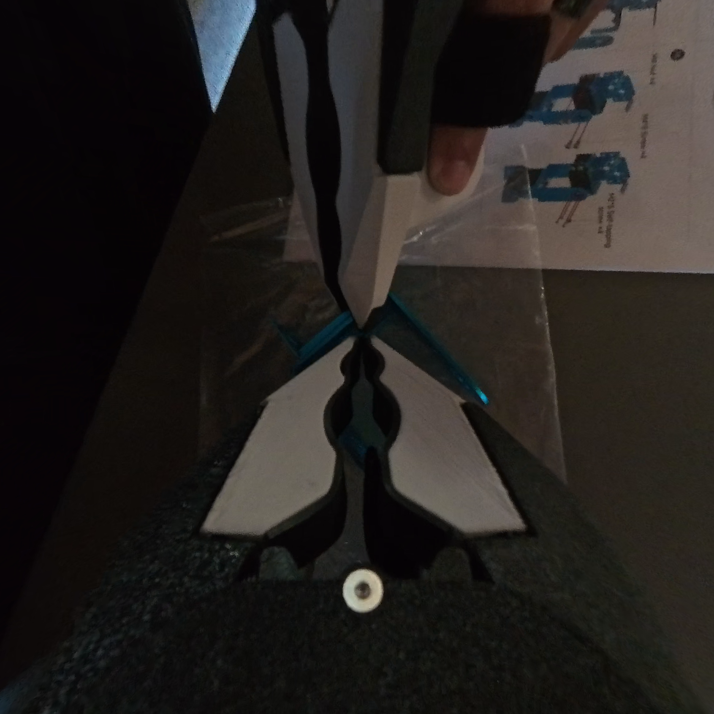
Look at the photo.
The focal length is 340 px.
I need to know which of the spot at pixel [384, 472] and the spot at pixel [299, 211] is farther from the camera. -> the spot at pixel [299, 211]
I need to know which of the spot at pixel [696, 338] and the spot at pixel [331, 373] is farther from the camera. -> the spot at pixel [696, 338]
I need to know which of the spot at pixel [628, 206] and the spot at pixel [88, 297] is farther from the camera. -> the spot at pixel [88, 297]
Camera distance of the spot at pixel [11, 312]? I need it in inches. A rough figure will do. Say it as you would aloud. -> seven inches
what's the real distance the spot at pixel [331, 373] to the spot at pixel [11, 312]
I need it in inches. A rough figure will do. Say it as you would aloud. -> seven inches
